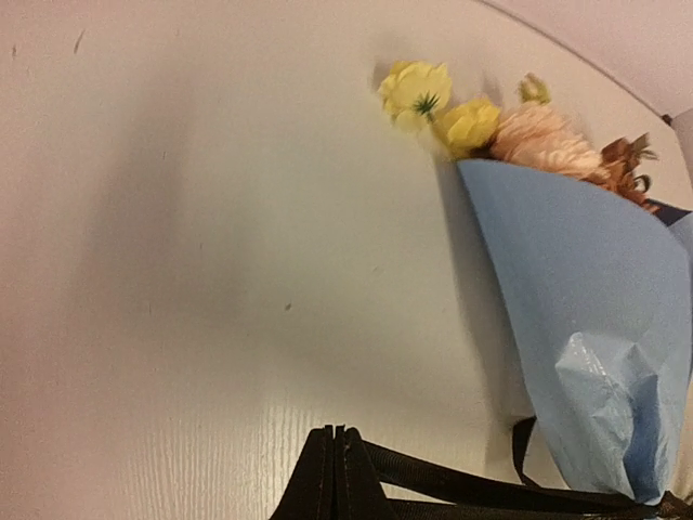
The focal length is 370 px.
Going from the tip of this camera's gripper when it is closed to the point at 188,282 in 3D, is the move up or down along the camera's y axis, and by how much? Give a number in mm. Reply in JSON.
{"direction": "up", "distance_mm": 35}

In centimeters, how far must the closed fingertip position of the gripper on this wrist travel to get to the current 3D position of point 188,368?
13.0

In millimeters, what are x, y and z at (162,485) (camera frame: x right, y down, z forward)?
(-102, 136, 170)

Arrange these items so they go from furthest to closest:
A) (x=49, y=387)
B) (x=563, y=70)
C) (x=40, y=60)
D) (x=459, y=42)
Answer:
(x=563, y=70), (x=459, y=42), (x=40, y=60), (x=49, y=387)

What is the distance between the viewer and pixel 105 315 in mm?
183

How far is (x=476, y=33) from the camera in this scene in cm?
34.3

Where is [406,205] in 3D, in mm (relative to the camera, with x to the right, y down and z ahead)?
(49, -34, 258)

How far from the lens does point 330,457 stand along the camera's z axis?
0.078 m

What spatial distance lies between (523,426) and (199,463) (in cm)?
23.9

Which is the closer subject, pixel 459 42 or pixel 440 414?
pixel 440 414

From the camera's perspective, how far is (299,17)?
27.1cm

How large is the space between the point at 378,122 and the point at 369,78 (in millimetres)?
44

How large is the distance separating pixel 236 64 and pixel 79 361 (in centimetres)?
22.8

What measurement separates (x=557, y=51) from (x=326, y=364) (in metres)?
0.505

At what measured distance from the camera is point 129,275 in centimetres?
19.2

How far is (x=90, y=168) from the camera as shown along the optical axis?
19.6 centimetres

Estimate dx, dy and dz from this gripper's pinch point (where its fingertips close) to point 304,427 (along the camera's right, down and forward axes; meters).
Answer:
(-0.020, 0.052, 0.109)

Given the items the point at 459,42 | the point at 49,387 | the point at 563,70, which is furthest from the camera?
the point at 563,70

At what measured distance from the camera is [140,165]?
0.207 meters

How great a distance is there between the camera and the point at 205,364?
19.5cm

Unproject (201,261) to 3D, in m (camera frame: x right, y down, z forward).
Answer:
(-0.080, 0.005, 0.207)

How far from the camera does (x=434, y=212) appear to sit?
0.866 ft

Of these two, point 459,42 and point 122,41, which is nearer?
point 122,41

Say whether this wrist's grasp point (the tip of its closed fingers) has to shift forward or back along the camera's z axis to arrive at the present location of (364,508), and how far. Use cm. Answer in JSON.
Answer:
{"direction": "back", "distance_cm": 3.7}

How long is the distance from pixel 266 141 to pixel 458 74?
20.4cm

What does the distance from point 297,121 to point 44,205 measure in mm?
181

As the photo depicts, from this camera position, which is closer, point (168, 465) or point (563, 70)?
point (168, 465)
